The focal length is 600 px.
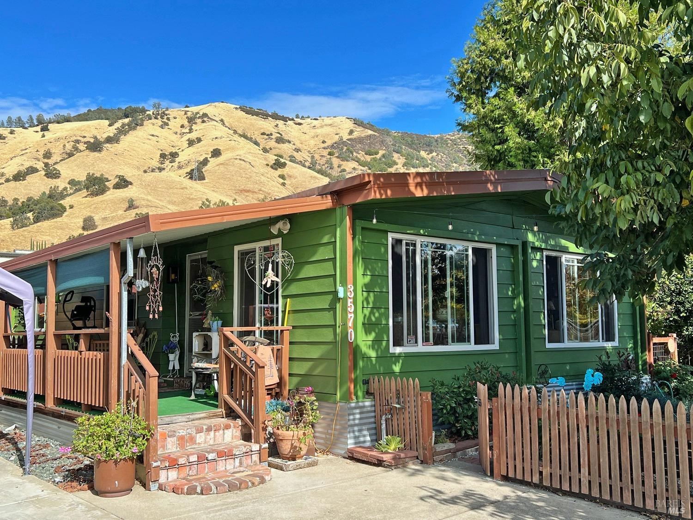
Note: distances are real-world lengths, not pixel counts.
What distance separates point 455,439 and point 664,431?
113 inches

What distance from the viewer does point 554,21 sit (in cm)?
459

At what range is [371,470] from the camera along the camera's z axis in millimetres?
6422

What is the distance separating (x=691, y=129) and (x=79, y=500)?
5.77 metres

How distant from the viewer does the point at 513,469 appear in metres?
5.96

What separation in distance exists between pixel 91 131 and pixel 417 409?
62.9 metres

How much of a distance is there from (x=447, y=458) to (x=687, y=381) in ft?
19.2

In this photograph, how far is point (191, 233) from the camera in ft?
27.7

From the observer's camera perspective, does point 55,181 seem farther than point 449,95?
Yes

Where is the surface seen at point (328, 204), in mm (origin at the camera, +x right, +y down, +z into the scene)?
(-216, -678, 7246)

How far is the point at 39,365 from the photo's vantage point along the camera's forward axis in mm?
8758

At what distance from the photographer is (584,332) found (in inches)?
408

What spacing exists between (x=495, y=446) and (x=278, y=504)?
2.29 m

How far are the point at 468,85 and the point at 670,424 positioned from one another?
14.9 metres

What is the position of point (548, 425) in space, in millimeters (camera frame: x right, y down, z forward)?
(1927, 1577, 5695)

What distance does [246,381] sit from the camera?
6902 mm

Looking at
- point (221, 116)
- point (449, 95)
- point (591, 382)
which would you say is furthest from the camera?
point (221, 116)

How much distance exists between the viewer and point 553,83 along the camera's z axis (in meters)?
5.12

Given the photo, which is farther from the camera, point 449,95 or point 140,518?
point 449,95

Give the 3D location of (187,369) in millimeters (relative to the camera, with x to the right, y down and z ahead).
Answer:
(-2577, 1773, 9672)

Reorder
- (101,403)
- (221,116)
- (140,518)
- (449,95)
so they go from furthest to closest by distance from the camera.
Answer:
(221,116) → (449,95) → (101,403) → (140,518)

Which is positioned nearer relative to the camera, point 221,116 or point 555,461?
point 555,461

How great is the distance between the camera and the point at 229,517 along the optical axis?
16.1ft
